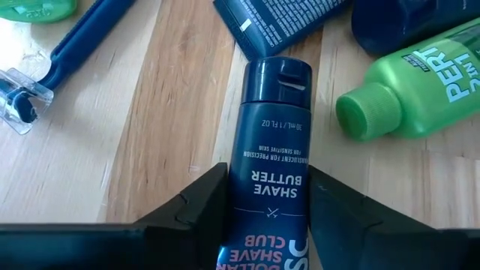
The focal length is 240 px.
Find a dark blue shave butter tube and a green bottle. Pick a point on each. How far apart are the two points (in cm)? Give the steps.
Dark blue shave butter tube: pixel (274, 150), depth ≈ 8.4 cm
Green bottle: pixel (412, 82), depth ≈ 9.2 cm
Difference across the image ≈ 6.0 cm
Depth difference = 9.2 - 8.4 = 0.8 cm
Distance = sqrt(difference across the image^2 + depth difference^2) = sqrt(6.0^2 + 0.8^2) = 6.1 cm
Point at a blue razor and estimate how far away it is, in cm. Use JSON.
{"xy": [68, 52], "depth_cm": 10.8}
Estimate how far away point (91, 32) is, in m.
0.110
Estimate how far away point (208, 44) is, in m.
0.112
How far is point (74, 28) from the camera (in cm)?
11.0
